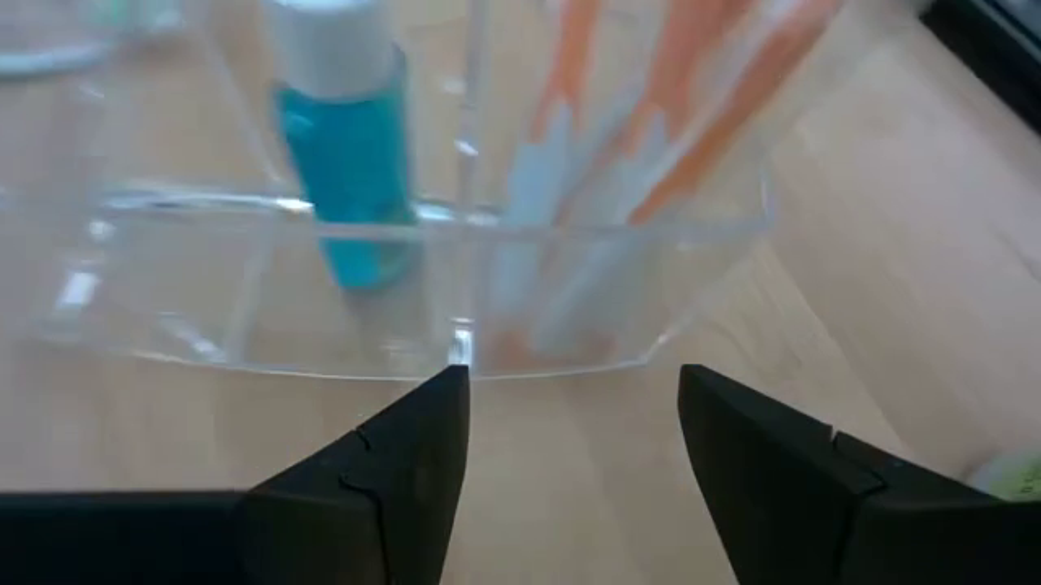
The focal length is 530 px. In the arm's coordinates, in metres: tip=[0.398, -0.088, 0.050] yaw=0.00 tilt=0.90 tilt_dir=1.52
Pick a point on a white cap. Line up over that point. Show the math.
White cap: at (331, 38)
Going straight down, the gripper lands at: (550, 446)
Error right in the picture ≈ -0.052 m
Error up in the picture ≈ 0.056 m
Picture right, in the arm's axes = (cos(yaw), sin(yaw)) = (cos(0.00), sin(0.00)) = (1.000, 0.000)
Picture up, in the arm's axes = (-sin(yaw), cos(yaw)) = (0.000, 1.000)
Move = error right · picture right + error up · picture up = -0.052 · (1.000, 0.000) + 0.056 · (0.000, 1.000) = (-0.052, 0.056) m
New position = tip + move = (0.398, -0.088) + (-0.052, 0.056) = (0.346, -0.032) m
Distance to move = √((-0.052)² + 0.056²) = 0.076 m
Lined up before moving (within 0.02 m)? 0.076 ≥ 0.02, so no
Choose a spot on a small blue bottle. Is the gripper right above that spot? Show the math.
Small blue bottle: at (342, 106)
Going straight down, the gripper lands at: (550, 446)
Error right in the picture ≈ -0.052 m
Error up in the picture ≈ 0.053 m
Picture right, in the arm's axes = (cos(yaw), sin(yaw)) = (cos(0.00), sin(0.00)) = (1.000, 0.000)
Picture up, in the arm's axes = (-sin(yaw), cos(yaw)) = (0.000, 1.000)
Move = error right · picture right + error up · picture up = -0.052 · (1.000, 0.000) + 0.053 · (0.000, 1.000) = (-0.052, 0.053) m
New position = tip + move = (0.398, -0.088) + (-0.052, 0.053) = (0.346, -0.035) m
Distance to move = √((-0.052)² + 0.053²) = 0.074 m
Lined up (within 0.02 m)? 0.074 ≥ 0.02, so no
